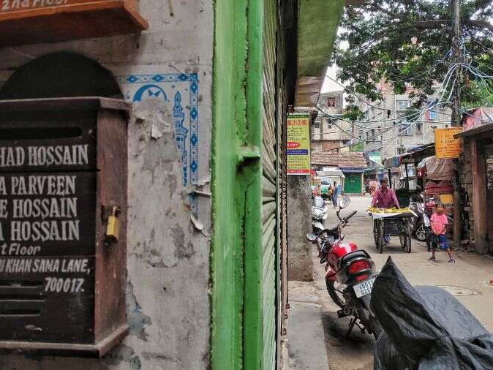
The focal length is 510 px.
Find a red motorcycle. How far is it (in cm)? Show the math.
Pixel: (348, 274)
Edge pixels: (339, 201), (374, 337)
Size in the image = √((374 - 339)² + (337 - 201)²) = 140 px
Real size ≈ 125.0 cm
Depth = focal length × real size / size in the image = 510 × 125.0 / 140 = 455.4 cm
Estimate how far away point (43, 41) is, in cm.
192.5
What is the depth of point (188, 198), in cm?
187.4
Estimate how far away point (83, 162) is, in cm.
182.3
